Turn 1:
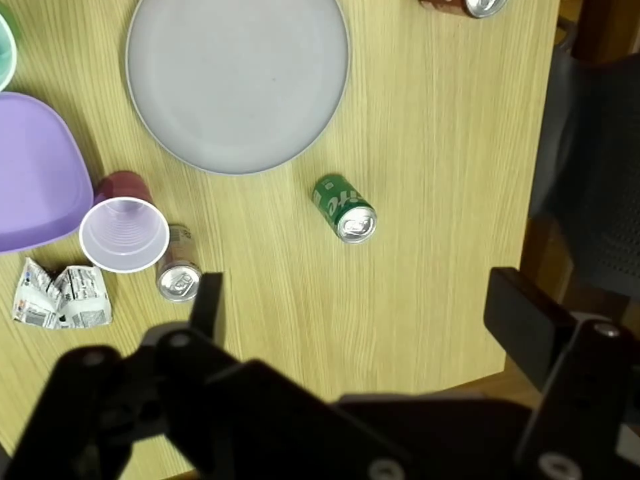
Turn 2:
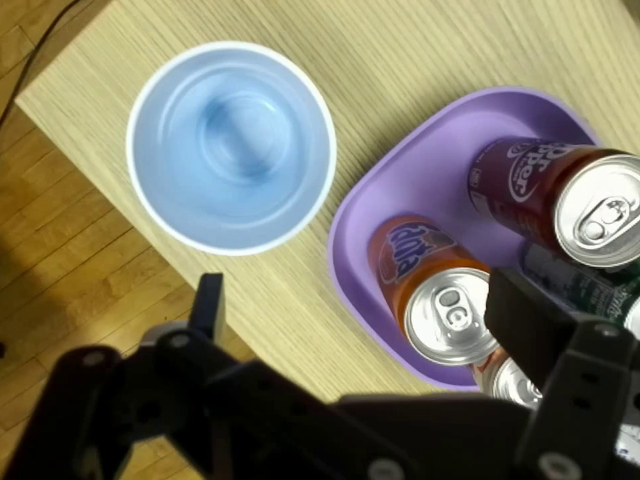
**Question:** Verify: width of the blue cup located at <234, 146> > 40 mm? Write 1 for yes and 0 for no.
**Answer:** 1

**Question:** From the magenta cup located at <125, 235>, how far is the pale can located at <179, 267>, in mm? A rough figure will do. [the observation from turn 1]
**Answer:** I'd say 79 mm.

